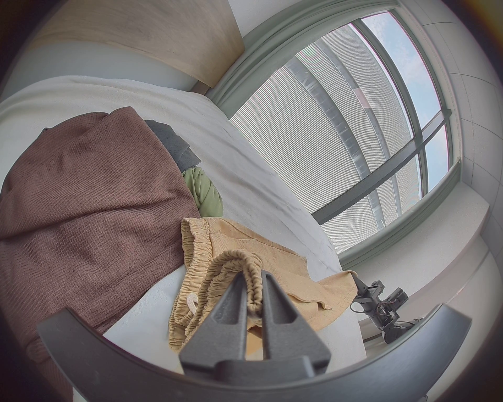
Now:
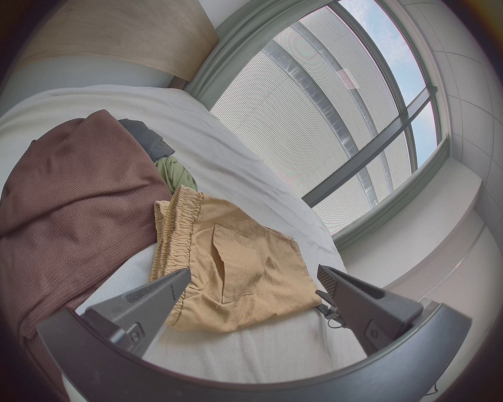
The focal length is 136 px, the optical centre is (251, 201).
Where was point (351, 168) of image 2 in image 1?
[362, 189]
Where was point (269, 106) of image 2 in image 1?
[288, 120]
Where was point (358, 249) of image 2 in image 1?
[362, 270]
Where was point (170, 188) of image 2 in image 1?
[197, 203]
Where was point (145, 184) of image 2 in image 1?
[172, 197]
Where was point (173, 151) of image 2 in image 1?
[199, 160]
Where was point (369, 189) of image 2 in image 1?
[377, 209]
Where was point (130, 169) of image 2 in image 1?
[156, 179]
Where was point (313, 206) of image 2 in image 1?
[322, 224]
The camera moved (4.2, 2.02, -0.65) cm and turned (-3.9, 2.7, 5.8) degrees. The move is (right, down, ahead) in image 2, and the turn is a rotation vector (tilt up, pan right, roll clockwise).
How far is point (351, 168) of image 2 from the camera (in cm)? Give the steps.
Same point in image 1: (362, 189)
Lens distortion: too large to triangulate
Depth by eye ≈ 122.1 cm
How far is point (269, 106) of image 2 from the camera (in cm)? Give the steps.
Same point in image 1: (288, 120)
Lens distortion: too large to triangulate
Depth by eye ≈ 97.5 cm
